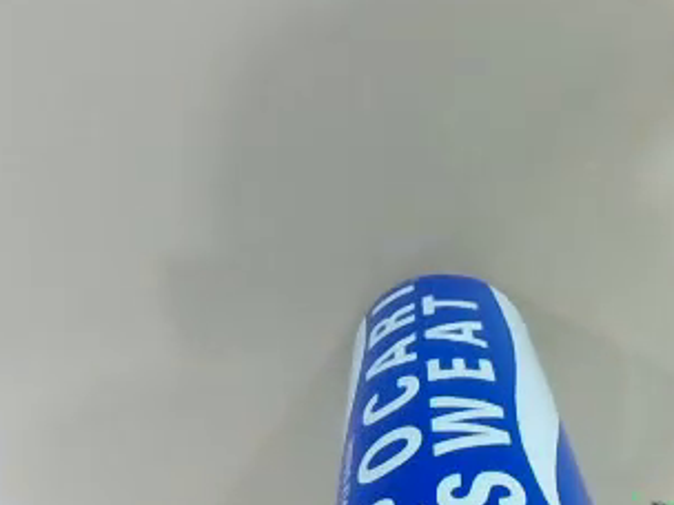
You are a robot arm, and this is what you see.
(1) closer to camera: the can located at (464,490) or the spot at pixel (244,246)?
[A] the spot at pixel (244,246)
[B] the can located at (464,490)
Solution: B
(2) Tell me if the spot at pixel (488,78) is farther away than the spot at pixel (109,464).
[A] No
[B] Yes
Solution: A
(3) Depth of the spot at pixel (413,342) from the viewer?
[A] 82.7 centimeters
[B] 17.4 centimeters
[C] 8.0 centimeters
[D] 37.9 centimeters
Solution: B
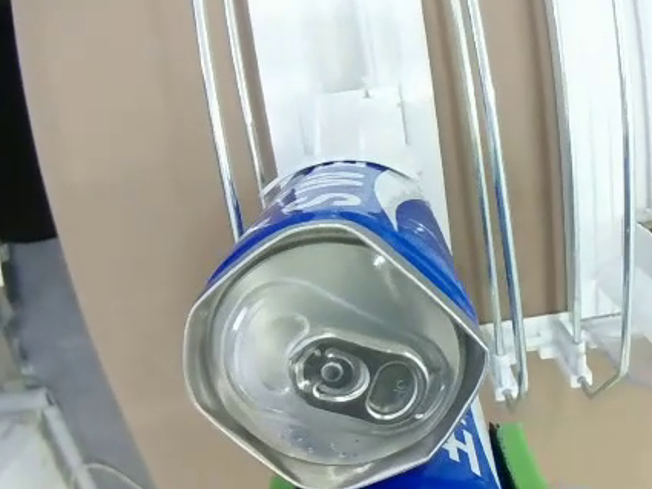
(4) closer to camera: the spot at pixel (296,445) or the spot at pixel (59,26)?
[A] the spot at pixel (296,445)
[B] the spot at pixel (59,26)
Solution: A
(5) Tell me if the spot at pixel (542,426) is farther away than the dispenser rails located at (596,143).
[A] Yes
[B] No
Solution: A
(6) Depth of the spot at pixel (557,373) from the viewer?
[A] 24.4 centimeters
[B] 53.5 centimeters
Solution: A
